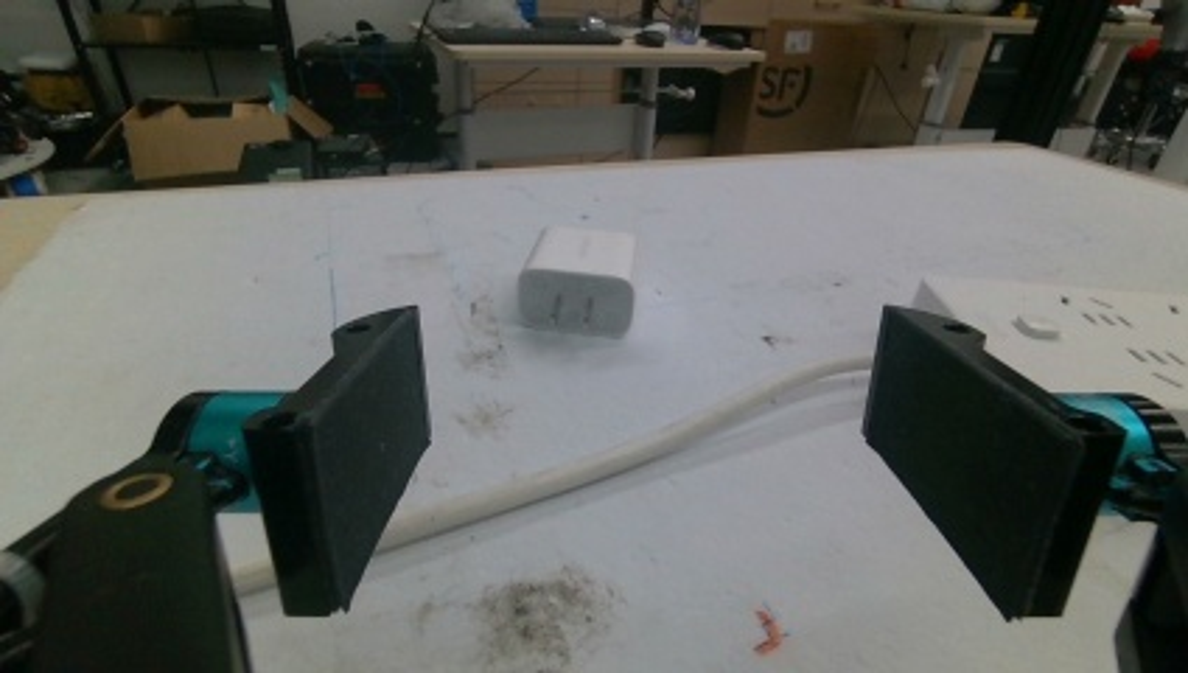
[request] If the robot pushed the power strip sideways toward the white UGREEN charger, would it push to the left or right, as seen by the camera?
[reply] left
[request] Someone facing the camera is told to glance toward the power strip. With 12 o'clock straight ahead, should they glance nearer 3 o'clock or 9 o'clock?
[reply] 9 o'clock
